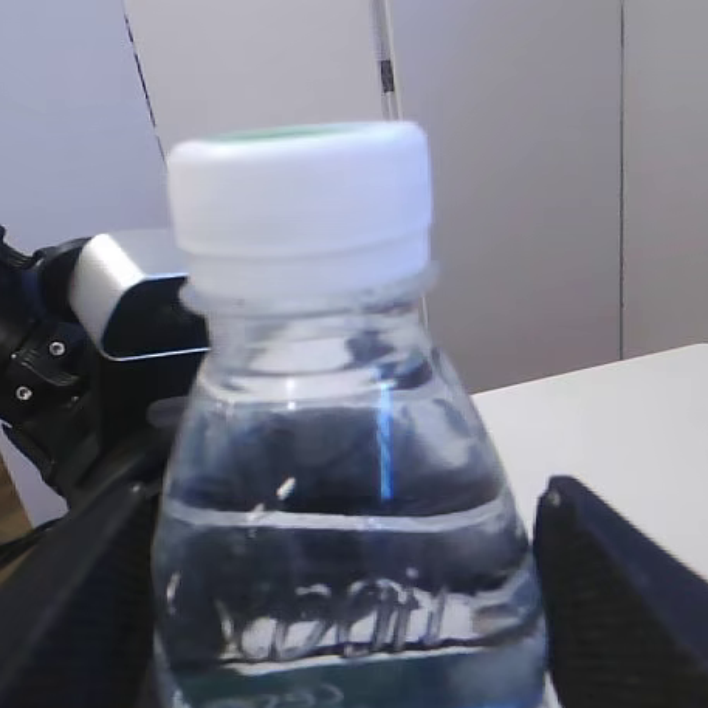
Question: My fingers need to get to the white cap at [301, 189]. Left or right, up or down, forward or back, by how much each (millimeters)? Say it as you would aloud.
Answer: Left five millimetres, then up fifty-two millimetres, then back six millimetres.

